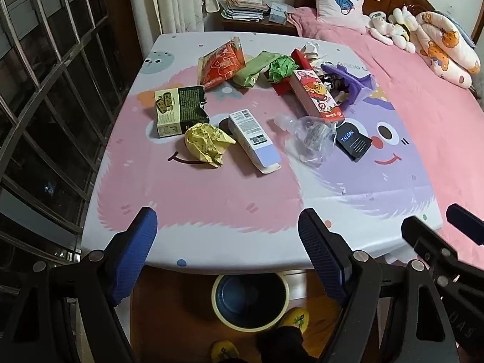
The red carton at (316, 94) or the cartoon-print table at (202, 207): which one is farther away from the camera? red carton
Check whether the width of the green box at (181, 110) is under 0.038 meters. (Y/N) N
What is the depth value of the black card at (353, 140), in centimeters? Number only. 37.1
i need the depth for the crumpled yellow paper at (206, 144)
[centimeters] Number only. 32.2
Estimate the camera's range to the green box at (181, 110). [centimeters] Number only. 38.6
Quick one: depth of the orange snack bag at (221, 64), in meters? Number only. 0.445
